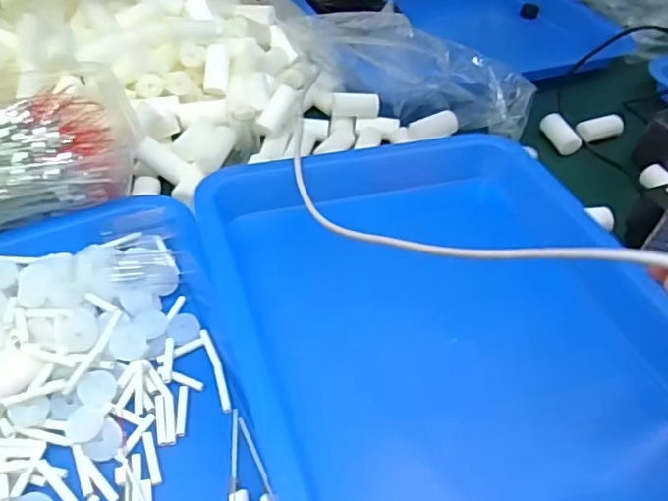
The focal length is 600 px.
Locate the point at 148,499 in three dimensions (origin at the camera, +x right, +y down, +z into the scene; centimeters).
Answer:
(-9.7, 13.1, 31.4)

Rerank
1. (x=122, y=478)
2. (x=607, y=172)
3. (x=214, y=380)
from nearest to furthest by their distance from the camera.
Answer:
(x=122, y=478)
(x=214, y=380)
(x=607, y=172)

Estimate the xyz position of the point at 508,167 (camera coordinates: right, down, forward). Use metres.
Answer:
(0.133, -0.063, 0.455)

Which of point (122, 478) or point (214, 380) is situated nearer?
point (122, 478)

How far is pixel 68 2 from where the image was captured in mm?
533

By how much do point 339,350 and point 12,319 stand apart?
19.6cm

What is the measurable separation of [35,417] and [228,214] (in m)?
0.16

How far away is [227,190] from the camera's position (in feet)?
1.34

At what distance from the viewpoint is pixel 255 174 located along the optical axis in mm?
420

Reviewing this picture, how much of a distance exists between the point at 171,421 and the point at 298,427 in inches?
2.87

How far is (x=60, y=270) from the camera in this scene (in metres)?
0.39

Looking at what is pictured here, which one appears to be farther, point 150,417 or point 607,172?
point 607,172

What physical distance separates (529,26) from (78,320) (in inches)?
25.77

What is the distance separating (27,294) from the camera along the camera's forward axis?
0.37 m

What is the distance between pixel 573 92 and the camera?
0.67 meters

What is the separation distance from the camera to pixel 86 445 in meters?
0.33

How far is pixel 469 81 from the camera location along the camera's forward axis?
1.507ft

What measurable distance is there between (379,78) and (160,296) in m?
0.28

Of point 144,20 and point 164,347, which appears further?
point 144,20

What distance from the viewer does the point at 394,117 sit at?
0.55 metres

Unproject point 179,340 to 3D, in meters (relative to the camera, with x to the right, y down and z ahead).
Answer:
(-0.098, 0.057, 0.378)

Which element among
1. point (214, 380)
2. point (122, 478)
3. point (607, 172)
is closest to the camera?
point (122, 478)

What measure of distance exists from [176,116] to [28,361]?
24.2cm
